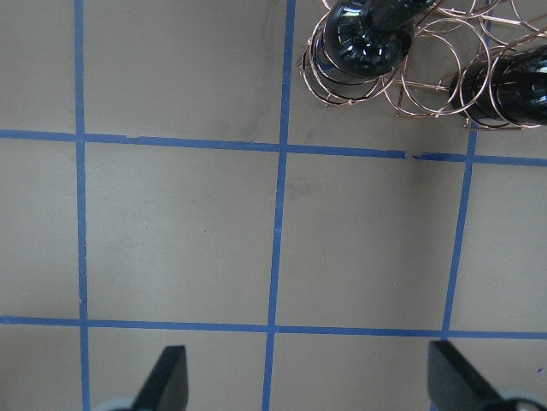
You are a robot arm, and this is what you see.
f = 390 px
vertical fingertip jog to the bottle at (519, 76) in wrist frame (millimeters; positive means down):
-154
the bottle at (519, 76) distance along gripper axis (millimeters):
200
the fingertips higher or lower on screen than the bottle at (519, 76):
lower
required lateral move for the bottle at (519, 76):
right
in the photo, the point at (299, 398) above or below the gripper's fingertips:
below
